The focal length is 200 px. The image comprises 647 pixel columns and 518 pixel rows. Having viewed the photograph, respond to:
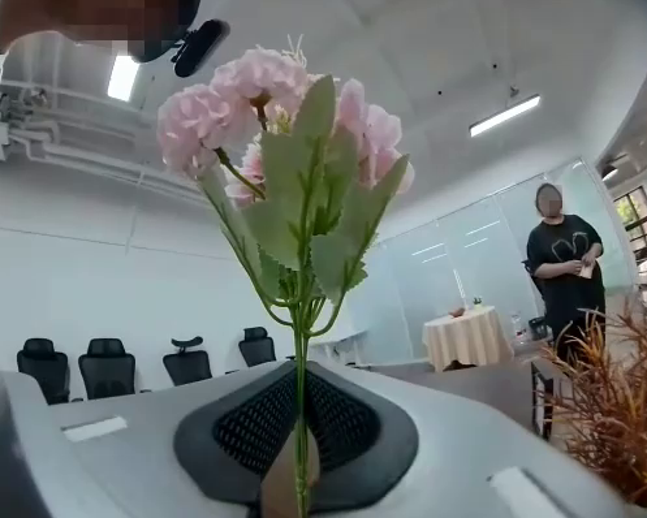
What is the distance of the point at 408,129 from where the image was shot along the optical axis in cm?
260.0

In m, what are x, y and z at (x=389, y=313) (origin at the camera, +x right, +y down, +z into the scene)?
(1.251, 1.003, 3.551)

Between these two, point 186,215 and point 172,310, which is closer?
point 172,310

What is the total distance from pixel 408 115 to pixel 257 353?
405.0 centimetres

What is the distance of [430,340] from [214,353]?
2.664m

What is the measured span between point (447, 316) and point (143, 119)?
4.604 meters

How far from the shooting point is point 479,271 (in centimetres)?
272.7

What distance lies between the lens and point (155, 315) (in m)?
1.584

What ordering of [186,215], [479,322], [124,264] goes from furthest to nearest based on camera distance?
[186,215] → [479,322] → [124,264]

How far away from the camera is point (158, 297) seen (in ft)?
5.474

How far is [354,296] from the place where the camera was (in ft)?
13.216

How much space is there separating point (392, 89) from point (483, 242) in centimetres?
266.6

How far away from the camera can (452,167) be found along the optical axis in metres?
3.149

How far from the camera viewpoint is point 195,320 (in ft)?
6.271

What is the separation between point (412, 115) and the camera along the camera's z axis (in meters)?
2.567

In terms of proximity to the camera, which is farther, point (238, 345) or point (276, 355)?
point (276, 355)

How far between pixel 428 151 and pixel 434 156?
0.177 meters

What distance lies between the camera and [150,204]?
188.0cm

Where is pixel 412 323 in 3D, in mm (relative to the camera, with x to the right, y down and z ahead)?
(1586, 1133, 3288)

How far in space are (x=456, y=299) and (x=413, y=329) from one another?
2.932ft

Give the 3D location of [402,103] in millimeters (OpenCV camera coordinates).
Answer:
(1231, -2301, 2413)

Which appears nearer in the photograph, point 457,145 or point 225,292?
point 225,292

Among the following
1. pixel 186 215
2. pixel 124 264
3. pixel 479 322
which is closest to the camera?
pixel 124 264
